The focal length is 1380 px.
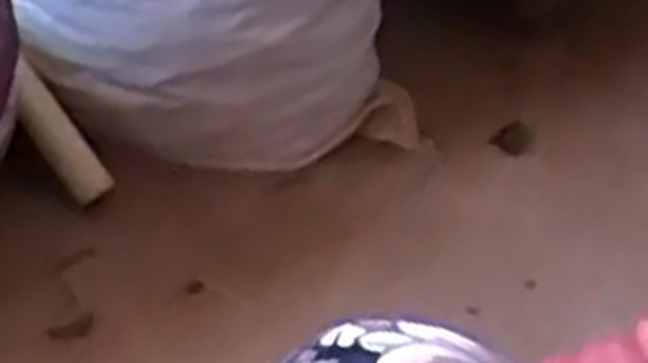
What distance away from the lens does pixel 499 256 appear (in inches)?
46.25

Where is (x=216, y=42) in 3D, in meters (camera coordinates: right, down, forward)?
(-0.082, -0.106, 1.050)

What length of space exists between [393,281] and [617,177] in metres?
0.295

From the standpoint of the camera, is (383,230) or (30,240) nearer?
(30,240)

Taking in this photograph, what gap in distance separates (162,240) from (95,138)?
105mm

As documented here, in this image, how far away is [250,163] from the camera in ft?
3.765

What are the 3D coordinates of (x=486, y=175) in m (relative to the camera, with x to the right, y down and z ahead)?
(0.144, -0.006, 1.253)

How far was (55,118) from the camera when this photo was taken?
105.9 centimetres

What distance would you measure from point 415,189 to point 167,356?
327 millimetres

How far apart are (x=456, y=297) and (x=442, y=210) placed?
0.391ft

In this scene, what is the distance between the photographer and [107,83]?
106.3 centimetres

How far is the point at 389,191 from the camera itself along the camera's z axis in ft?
3.938

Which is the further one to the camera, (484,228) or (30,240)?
(484,228)

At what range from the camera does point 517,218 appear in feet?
3.980

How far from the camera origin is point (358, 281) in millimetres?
1097

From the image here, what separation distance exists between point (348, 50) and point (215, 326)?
28.4cm

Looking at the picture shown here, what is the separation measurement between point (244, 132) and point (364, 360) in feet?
2.563

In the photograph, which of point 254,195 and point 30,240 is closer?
point 30,240

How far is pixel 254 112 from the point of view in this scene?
1116mm

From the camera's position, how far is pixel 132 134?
109.7 centimetres

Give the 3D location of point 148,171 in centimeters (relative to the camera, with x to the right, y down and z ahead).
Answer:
(-14.1, -0.8, 110.6)
